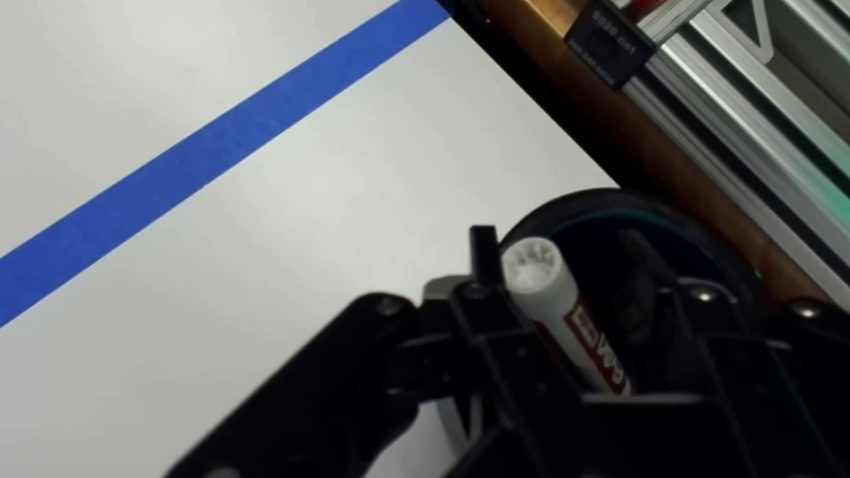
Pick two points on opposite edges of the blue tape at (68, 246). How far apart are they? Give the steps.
Physical size: about 2.3 cm
Edges: (159, 155), (188, 197)
Size in pixels = sqrt((188 - 159)^2 + (197 - 155)^2) = 51 px
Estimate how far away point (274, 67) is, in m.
0.28
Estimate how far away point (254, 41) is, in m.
0.29
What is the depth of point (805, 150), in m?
0.26
